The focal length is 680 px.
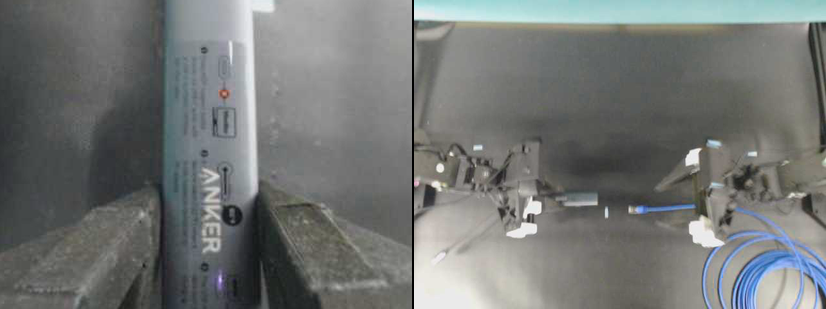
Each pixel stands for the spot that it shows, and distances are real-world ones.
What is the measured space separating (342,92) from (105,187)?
0.232 feet

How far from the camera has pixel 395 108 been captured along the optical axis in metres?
0.19

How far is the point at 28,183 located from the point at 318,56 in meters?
0.09

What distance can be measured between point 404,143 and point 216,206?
0.07m

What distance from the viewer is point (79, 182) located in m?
0.17

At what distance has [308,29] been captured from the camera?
0.620 feet

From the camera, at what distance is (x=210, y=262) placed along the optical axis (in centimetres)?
14.5

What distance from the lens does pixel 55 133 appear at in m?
0.17

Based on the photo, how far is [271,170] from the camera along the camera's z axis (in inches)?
7.22

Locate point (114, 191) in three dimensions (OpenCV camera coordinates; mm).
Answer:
(-23, 9, 173)

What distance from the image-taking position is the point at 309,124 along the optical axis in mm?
187

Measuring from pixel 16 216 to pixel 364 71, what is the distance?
0.10 m

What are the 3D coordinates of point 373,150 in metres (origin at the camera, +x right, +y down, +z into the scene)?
(0.047, -0.001, 0.190)

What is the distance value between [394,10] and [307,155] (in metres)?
0.05

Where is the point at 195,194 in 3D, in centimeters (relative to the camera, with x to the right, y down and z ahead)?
(-0.2, 0.9, 14.8)

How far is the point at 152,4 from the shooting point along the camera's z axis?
0.593ft

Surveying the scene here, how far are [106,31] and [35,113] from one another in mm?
28

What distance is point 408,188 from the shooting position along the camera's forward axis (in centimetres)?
19.0
